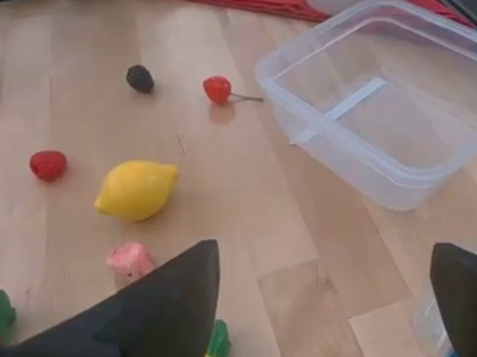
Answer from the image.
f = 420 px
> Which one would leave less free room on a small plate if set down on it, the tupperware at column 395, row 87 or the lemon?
the tupperware
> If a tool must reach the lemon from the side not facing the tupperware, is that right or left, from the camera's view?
left
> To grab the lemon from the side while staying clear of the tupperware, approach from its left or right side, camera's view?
left
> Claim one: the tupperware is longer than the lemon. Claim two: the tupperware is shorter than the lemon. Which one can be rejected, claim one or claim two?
claim two
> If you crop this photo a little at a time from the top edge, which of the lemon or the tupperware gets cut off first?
the tupperware
